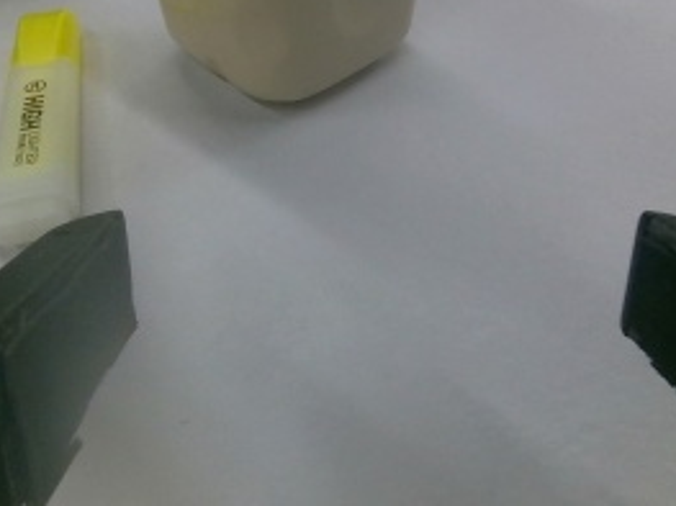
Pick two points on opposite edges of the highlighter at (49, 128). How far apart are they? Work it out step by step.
Real span ≈ 2.4 cm
Opposite edges: (0, 127), (77, 129)
Apparent span = √((77 − 0)² + (129 − 127)²) = 77 px
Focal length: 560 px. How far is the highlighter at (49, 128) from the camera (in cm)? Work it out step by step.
Depth = focal length × real span / apparent span = 560 × 2.4 / 77 = 17.5 cm
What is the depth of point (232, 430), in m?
0.127
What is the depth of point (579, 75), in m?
0.218
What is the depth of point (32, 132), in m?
0.175
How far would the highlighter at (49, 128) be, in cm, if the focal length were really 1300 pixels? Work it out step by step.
Depth = focal length × real span / apparent span = 1300 × 2.4 / 77 = 40.5 cm
